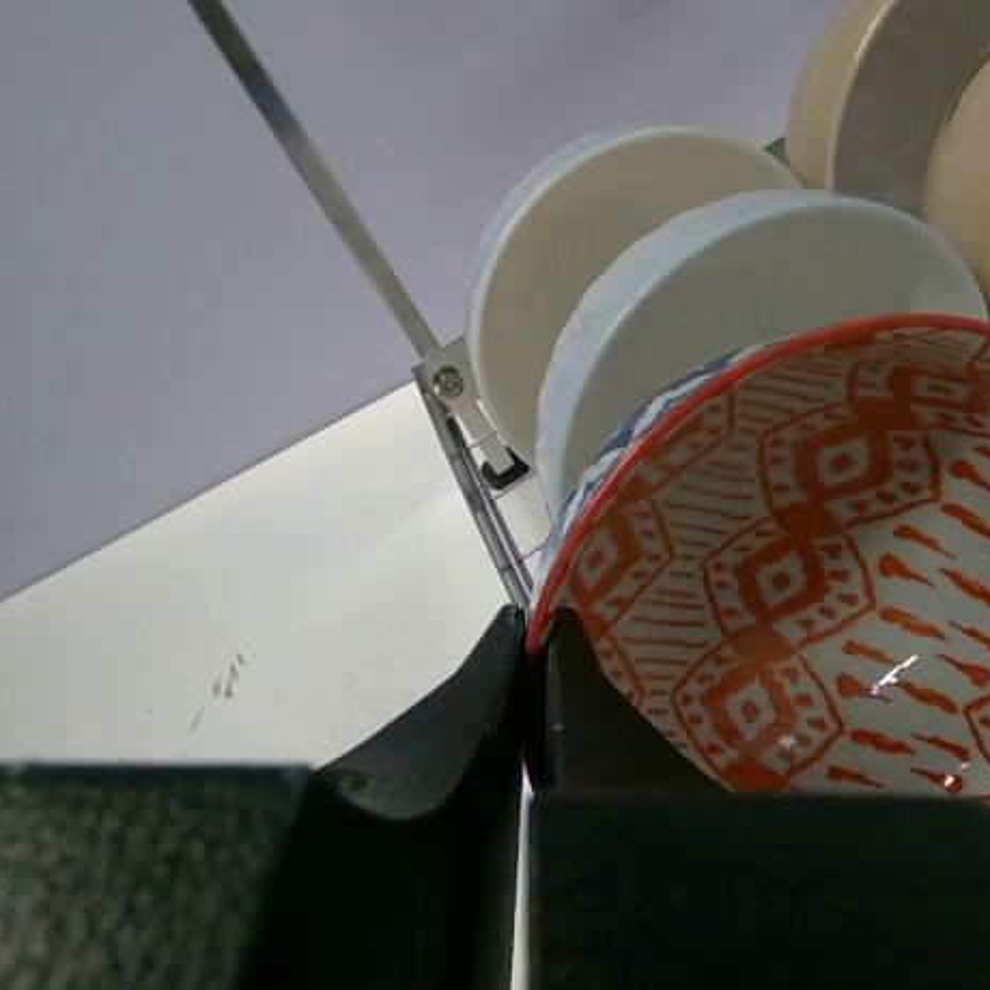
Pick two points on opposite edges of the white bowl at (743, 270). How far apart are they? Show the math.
Actual span ≈ 9.4 cm
Opposite edges: (540, 399), (920, 224)
Span in pixels = √((920 − 540)² + (399 − 224)²) = 418 px
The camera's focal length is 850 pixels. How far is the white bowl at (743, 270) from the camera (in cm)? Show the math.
Distance = focal length × actual span / span in pixels = 850 × 9.4 / 418 = 19.1 cm
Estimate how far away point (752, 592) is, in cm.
18.2
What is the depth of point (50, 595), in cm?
51.6
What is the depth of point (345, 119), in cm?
40.7
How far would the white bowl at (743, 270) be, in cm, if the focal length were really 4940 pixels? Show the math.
Distance = focal length × actual span / span in pixels = 4940 × 9.4 / 418 = 111.1 cm
